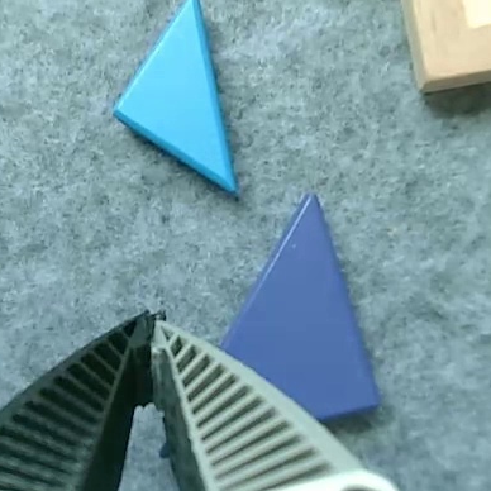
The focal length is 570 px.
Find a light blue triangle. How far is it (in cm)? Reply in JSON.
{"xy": [179, 95], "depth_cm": 12.8}
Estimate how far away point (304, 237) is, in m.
0.121
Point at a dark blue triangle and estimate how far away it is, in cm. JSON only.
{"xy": [303, 316], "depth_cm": 12.0}
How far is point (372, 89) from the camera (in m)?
0.129
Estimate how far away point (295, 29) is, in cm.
13.3
